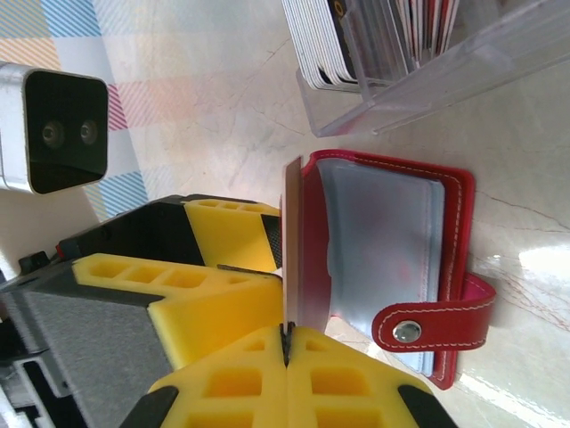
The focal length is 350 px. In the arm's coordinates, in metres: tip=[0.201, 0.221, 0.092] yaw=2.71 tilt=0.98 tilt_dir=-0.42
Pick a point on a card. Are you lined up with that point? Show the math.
Card: at (289, 232)
Going straight down, the gripper lands at: (459, 253)
Error right in the image ≈ -0.008 m
Error up in the image ≈ 0.028 m
Image right, in the arm's axes = (cos(yaw), sin(yaw)) = (cos(2.71), sin(2.71)) = (-0.908, 0.418)
Image up, in the arm's axes = (-sin(yaw), cos(yaw)) = (-0.418, -0.908)
Move = error right × image right + error up × image up = -0.008 × (-0.908, 0.418) + 0.028 × (-0.418, -0.908) = (-0.004, -0.029) m
Goal = tip + move = (0.201, 0.221) + (-0.004, -0.029) = (0.197, 0.192) m
Distance to move = √((-0.004)² + (-0.029)²) = 0.029 m
Lined up (within 0.02 m)? 0.029 ≥ 0.02, so no
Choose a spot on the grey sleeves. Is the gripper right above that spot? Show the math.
Grey sleeves: at (378, 232)
Going straight down, the gripper lands at: (459, 253)
Error right in the image ≈ -0.036 m
Error up in the image ≈ -0.006 m, after correcting for the viewing angle (in raw pixels, the point is above the landing spot)
Image right, in the arm's axes = (cos(yaw), sin(yaw)) = (cos(2.71), sin(2.71)) = (-0.908, 0.418)
Image up, in the arm's axes = (-sin(yaw), cos(yaw)) = (-0.418, -0.908)
Move = error right × image right + error up × image up = -0.036 × (-0.908, 0.418) + (-0.006) × (-0.418, -0.908) = (0.035, -0.010) m
Goal = tip + move = (0.201, 0.221) + (0.035, -0.010) = (0.236, 0.211) m
Distance to move = √(0.035² + (-0.010)²) = 0.036 m
Lined up (within 0.02 m)? 0.036 ≥ 0.02, so no
